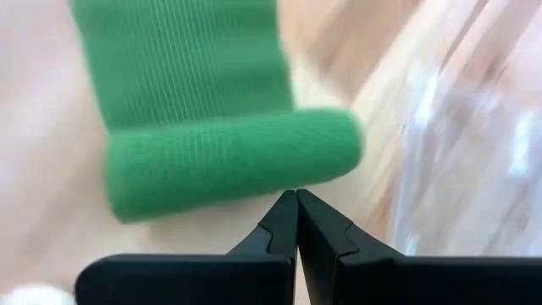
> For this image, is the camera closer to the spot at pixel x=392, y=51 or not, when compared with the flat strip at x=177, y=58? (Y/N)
N
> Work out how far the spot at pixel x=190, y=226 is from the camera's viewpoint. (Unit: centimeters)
14.9 cm
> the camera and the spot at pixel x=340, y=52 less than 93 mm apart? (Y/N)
N
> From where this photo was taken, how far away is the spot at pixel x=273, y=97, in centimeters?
16.0 cm
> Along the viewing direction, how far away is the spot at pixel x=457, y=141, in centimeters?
20.4 cm
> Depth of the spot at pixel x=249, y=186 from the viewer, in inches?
4.8 in
